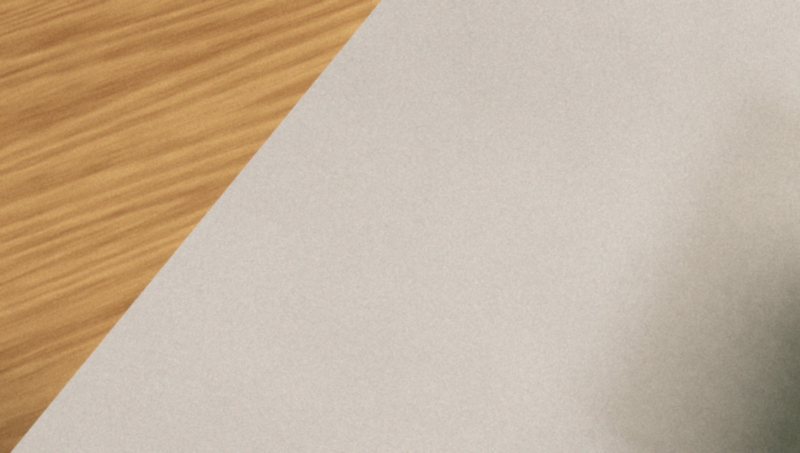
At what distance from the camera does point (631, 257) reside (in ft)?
1.58

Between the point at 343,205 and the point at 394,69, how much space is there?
0.093 feet

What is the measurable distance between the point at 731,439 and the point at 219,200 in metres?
0.09

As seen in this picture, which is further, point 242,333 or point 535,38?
point 535,38

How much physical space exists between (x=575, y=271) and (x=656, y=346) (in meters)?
0.02

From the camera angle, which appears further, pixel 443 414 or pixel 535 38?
pixel 535 38

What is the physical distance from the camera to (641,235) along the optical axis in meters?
0.48

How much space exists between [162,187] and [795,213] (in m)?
0.63

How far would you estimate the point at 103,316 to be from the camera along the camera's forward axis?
1.08 meters

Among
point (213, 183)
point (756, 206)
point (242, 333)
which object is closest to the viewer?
point (242, 333)

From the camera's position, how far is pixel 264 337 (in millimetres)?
459

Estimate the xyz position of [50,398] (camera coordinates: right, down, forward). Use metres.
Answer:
(-0.123, 0.061, 1.055)

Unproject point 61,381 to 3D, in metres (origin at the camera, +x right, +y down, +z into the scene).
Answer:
(-0.120, 0.055, 1.059)

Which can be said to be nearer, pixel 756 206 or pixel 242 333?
pixel 242 333

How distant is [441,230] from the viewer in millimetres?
476

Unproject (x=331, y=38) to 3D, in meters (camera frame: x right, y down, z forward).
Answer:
(-0.027, -0.073, 1.162)

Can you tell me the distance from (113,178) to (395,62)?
62.5 cm

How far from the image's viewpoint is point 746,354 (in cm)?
47.8

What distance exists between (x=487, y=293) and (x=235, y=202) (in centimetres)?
4.2

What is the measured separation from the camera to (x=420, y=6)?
1.632 feet

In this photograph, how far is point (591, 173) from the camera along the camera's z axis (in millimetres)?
489

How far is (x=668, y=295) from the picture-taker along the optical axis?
1.575 feet

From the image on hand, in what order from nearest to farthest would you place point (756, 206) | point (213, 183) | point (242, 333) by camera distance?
point (242, 333) → point (756, 206) → point (213, 183)
